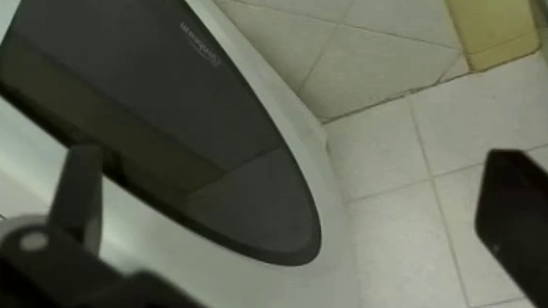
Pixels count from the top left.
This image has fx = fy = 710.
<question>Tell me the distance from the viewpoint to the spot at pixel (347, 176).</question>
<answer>60.7 cm</answer>
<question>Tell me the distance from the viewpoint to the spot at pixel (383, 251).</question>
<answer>55.9 cm</answer>
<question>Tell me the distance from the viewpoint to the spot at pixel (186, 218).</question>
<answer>35.4 cm</answer>
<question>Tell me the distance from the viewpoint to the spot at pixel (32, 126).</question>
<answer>26.5 cm</answer>
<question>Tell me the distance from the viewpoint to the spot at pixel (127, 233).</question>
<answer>30.3 cm</answer>
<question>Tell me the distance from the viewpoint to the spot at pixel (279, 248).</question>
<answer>44.3 cm</answer>
